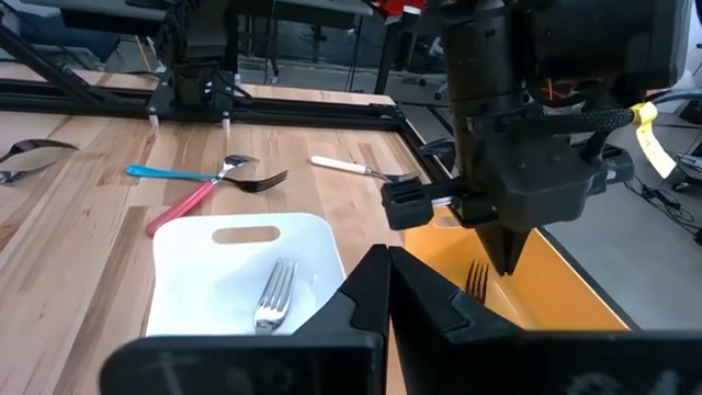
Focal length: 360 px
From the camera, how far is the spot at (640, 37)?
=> 17.1 cm
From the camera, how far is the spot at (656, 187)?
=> 280.7 cm
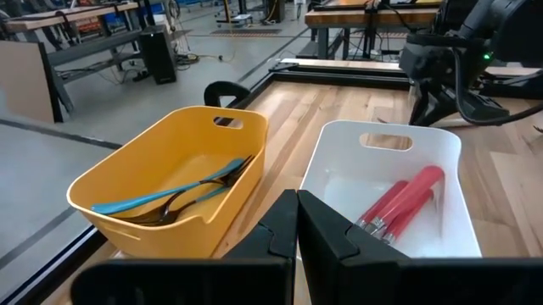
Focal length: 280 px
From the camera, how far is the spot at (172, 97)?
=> 300.0 cm
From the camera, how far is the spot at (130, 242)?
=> 24.0 cm
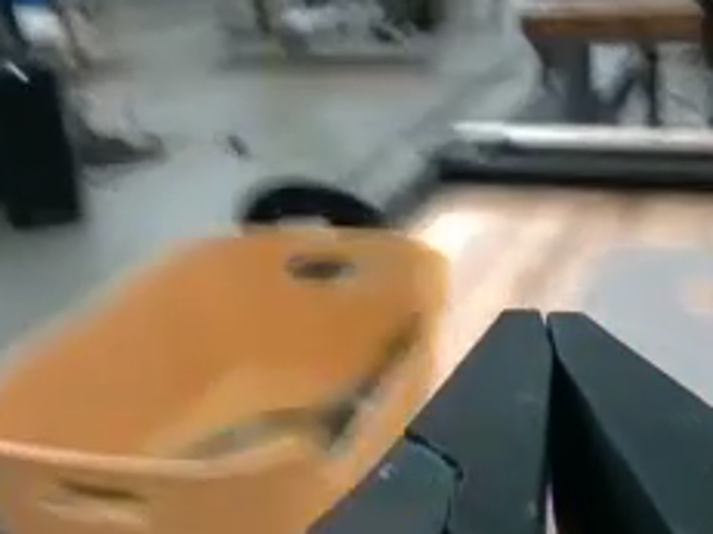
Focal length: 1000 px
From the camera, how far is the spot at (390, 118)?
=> 460.1 cm
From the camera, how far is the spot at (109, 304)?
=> 46.3 cm
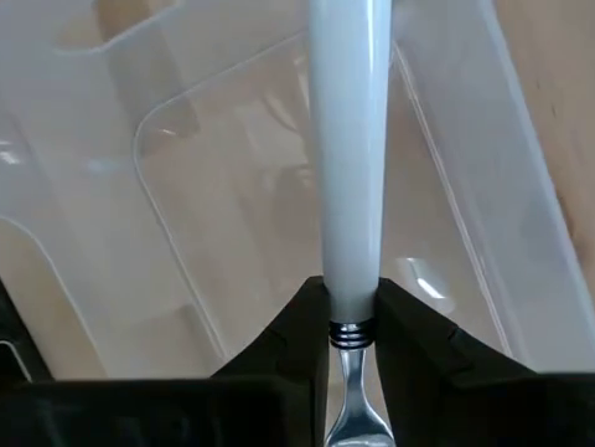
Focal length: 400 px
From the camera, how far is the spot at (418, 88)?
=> 14.8 cm
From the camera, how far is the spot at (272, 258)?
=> 17.4 cm
